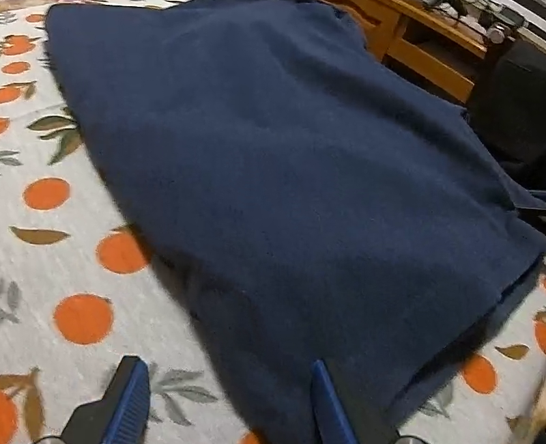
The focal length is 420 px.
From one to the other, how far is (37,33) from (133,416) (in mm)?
330

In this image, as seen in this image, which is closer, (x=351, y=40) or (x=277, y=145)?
(x=277, y=145)

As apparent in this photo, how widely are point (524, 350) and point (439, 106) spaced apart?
0.162 metres

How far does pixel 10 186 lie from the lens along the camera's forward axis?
0.166 metres

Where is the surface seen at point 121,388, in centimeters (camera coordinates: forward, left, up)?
(9.4, 3.7, -4.1)

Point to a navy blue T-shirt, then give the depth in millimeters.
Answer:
(292, 188), 177 millimeters

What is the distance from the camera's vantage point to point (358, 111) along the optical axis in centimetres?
24.2

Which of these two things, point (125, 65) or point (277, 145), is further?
point (125, 65)

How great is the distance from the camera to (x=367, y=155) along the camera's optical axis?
20.4 centimetres

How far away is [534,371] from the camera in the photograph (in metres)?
0.179

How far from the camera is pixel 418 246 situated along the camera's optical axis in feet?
0.564

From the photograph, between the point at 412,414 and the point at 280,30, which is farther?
the point at 280,30

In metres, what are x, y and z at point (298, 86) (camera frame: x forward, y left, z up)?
(0.239, -0.016, 0.080)

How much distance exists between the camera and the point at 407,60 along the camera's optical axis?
1221 millimetres

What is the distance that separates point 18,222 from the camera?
155mm

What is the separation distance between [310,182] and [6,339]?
0.136 metres

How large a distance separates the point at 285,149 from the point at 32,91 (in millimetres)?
166

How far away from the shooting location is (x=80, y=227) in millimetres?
163
